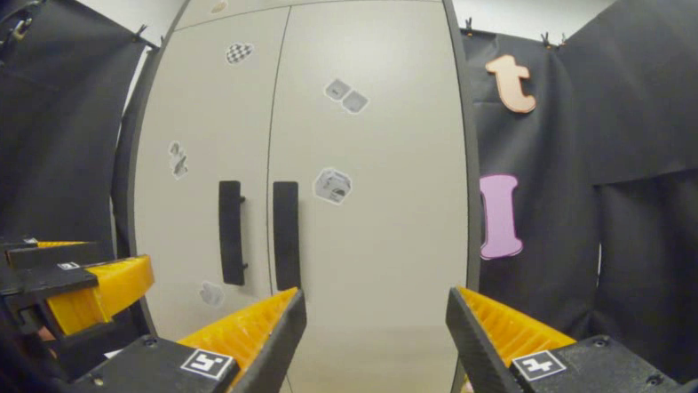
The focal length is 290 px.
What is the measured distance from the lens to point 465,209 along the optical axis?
309 millimetres

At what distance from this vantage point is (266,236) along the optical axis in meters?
0.339

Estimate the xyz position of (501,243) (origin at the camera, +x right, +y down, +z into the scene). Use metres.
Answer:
(0.483, 0.176, 0.808)

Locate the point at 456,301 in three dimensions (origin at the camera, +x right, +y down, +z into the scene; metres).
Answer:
(0.054, 0.063, 0.131)

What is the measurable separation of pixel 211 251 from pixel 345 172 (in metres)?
0.214

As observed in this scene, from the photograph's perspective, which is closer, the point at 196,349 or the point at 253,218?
the point at 196,349

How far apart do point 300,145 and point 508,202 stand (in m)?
0.747

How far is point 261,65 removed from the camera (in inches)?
13.83

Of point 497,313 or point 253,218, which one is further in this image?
point 253,218

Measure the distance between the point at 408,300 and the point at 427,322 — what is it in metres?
0.043

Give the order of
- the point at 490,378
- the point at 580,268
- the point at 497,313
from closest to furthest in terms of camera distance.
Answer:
the point at 490,378, the point at 497,313, the point at 580,268

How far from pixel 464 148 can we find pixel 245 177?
271 mm

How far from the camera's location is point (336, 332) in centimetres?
32.2

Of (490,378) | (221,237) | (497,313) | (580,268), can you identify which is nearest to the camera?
(490,378)

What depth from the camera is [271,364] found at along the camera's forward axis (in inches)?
3.53

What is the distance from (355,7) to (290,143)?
26.4cm

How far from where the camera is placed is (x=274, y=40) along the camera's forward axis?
1.160ft

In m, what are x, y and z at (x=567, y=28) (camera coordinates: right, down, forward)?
(0.961, -0.849, 0.771)

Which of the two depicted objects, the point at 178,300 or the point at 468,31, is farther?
the point at 468,31

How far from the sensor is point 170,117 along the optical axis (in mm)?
360

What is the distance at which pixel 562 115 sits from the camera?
0.788 meters

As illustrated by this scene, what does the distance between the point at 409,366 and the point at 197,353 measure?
0.333 meters

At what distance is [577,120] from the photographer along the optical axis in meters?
0.767
